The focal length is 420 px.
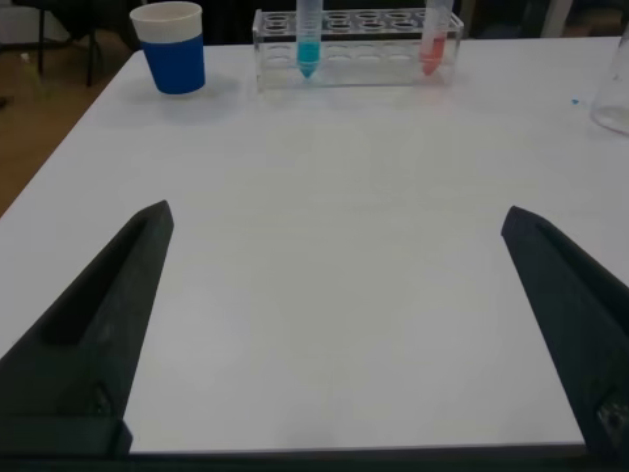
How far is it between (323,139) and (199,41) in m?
0.189

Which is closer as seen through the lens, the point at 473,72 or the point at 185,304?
the point at 185,304

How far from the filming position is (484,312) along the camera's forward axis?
0.275 metres

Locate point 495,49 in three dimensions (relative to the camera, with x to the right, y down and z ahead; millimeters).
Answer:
(260, -268, 612)

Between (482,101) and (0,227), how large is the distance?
19.58 inches

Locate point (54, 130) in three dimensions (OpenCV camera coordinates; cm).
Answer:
(-119.6, -48.5, 189.2)

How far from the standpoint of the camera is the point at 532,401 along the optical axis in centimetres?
23.1

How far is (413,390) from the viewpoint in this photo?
23.6cm

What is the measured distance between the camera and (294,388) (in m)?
0.236

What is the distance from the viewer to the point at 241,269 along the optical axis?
0.989 ft

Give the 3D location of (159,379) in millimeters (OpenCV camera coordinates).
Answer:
(-89, 82, 240)

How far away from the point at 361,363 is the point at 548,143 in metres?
0.317

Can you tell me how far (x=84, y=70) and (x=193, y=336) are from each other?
8.805ft

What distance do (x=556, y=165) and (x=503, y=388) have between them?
0.816 ft

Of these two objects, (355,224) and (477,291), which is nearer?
(477,291)

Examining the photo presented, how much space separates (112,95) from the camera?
50.7cm

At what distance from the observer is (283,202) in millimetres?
356

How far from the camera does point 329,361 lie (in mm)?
249

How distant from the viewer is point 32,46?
105.94 inches

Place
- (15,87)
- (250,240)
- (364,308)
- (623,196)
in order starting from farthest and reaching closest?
1. (15,87)
2. (623,196)
3. (250,240)
4. (364,308)

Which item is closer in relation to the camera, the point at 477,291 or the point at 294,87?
the point at 477,291

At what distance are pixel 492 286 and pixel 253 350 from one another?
0.165m

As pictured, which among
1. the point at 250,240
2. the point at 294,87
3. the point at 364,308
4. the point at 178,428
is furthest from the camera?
the point at 294,87
